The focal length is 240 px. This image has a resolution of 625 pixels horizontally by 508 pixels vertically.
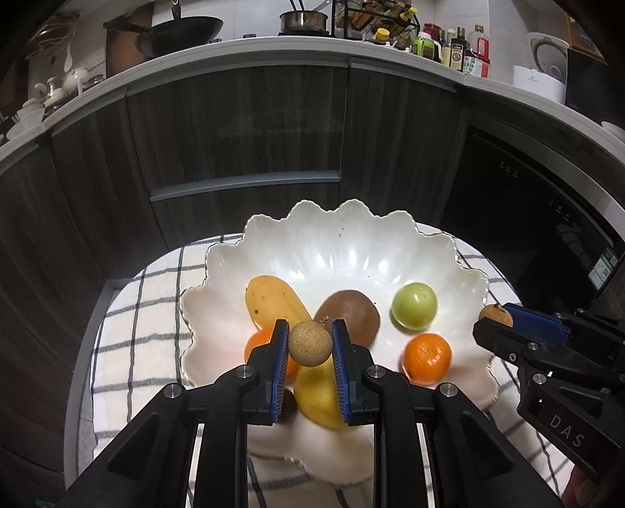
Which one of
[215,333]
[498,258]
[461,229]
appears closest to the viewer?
[215,333]

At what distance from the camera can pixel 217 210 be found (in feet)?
2.253

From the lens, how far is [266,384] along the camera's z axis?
7.4 cm

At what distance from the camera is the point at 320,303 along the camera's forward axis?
263 millimetres

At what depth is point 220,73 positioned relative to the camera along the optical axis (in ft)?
1.358

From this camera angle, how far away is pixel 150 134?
0.472 m

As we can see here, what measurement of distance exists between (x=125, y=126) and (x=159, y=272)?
0.508 m

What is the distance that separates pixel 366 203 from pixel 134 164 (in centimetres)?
74.1

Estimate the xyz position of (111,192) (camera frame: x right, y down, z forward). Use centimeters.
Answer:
(-63.0, -23.3, 54.2)

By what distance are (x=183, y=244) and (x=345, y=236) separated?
0.657m

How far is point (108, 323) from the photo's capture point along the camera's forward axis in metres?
0.222

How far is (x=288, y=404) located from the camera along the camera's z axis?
6.24 inches

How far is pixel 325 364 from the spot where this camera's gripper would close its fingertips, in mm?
42

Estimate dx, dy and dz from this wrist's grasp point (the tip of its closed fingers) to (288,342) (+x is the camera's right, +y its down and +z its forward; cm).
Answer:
(-1.0, 0.2, -2.0)

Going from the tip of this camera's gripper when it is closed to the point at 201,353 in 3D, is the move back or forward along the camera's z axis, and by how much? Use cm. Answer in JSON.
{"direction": "forward", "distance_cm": 3.2}

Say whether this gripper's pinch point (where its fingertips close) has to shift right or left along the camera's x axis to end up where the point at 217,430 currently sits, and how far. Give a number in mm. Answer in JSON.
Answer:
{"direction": "left", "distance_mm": 24}

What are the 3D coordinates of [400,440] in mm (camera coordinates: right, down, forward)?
(23, 45, 46)

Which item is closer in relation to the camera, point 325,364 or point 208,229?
point 325,364

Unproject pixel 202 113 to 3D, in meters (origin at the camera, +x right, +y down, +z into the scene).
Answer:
(-0.274, -0.387, 0.480)

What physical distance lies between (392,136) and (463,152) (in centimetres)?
25.4

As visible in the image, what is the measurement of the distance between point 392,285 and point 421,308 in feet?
0.229

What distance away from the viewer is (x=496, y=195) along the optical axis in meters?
0.509

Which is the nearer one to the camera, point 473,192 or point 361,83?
point 361,83

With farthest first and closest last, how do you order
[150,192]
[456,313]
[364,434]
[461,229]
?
[461,229] > [150,192] > [456,313] > [364,434]

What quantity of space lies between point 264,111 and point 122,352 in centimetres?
59.0

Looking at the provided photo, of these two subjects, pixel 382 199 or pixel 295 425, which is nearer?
pixel 295 425

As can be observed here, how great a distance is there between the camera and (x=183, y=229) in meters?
0.706
